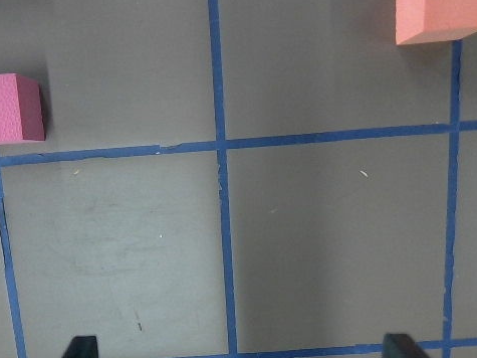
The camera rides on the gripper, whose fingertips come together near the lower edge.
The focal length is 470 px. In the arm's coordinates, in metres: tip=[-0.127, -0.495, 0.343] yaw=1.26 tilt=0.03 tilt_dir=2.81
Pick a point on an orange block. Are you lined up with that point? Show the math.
Orange block: pixel (431, 13)
Going straight down, the gripper lands at: (224, 209)
Gap right in the image ≈ 0.175 m
Gap up in the image ≈ 0.174 m
Image right, in the arm's axes = (cos(yaw), sin(yaw)) = (cos(1.26), sin(1.26)) = (0.306, 0.952)
Image up, in the arm's axes = (-sin(yaw), cos(yaw)) = (-0.952, 0.306)
Move = gap right × image right + gap up × image up = 0.175 × (0.306, 0.952) + 0.174 × (-0.952, 0.306) = (-0.112, 0.220) m
Target = tip + move = (-0.127, -0.495) + (-0.112, 0.220) = (-0.239, -0.275) m
Distance to move = √((-0.112)² + 0.220²) = 0.247 m
Lined up (within 0.02 m)? 0.247 ≥ 0.02, so no
